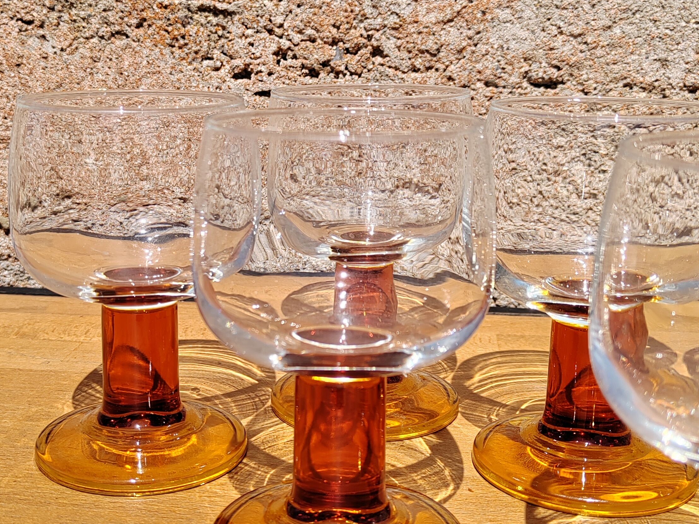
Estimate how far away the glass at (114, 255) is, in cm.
31.9
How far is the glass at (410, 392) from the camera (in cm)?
35.8
